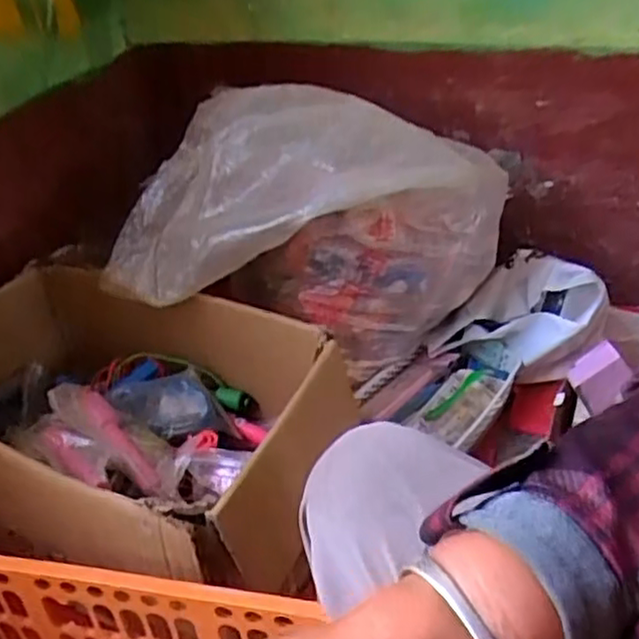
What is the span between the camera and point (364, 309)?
1.048 metres

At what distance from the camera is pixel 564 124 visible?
1131mm

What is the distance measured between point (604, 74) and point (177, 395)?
2.672 feet

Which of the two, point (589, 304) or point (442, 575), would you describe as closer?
point (442, 575)

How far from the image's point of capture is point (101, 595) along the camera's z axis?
640 millimetres

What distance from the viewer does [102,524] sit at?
701 millimetres

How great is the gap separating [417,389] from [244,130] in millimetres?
494

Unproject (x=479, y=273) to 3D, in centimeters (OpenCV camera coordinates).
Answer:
(24.3, -7.0, 103.3)

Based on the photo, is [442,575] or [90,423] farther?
[90,423]

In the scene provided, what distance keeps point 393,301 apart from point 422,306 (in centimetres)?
4.8

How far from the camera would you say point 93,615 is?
0.670 m

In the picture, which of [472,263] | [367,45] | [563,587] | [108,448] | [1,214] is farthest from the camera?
[367,45]

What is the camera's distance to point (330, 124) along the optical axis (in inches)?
39.76

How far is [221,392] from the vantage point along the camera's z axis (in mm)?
1025

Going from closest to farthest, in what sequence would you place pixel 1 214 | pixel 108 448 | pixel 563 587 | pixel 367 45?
pixel 563 587 < pixel 108 448 < pixel 1 214 < pixel 367 45

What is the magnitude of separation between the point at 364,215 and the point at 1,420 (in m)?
0.613

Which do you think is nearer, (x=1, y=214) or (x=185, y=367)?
(x=185, y=367)

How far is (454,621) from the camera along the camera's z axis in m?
0.228

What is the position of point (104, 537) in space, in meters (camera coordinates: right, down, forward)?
(-0.224, 0.227, 0.710)

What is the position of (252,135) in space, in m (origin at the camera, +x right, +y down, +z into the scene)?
(-0.099, -0.274, 1.015)

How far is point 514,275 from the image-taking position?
118.5cm

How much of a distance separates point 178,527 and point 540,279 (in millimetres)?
718

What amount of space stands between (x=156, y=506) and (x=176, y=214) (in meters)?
0.488
